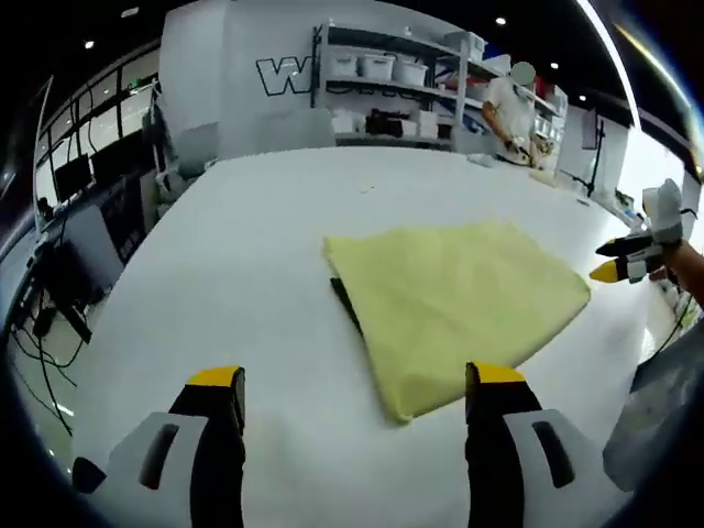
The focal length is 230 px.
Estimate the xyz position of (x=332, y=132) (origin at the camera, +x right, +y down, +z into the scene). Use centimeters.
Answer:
(-14.3, -75.9, 119.8)

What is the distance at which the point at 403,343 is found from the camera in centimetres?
18.2

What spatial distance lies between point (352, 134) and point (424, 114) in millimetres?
856

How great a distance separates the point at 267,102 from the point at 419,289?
2.58 meters

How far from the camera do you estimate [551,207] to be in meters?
0.57

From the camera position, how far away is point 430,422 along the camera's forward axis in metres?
0.13

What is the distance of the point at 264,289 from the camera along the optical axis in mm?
230

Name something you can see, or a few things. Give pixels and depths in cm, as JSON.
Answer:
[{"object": "dark template", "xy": [344, 303], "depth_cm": 22.3}]

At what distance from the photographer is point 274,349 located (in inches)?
6.89

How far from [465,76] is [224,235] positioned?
2759mm

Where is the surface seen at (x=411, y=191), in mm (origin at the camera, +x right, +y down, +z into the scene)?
(118, -157, 484)

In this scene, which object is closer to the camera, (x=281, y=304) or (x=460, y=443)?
(x=460, y=443)

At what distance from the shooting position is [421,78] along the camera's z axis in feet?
5.58

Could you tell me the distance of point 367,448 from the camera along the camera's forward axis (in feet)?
0.38

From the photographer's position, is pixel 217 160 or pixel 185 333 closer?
pixel 185 333

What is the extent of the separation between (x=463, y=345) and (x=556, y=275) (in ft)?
0.76

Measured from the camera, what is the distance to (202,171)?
163.5 cm

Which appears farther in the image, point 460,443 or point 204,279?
point 204,279
